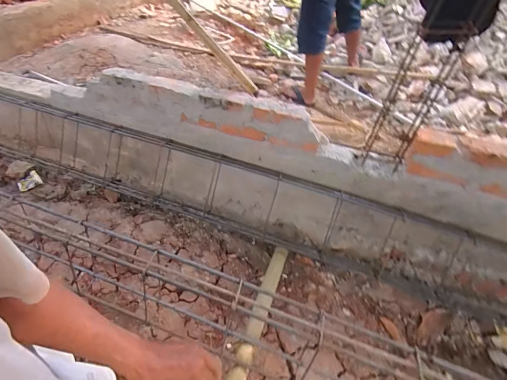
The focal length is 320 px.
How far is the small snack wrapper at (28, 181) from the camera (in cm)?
136.3
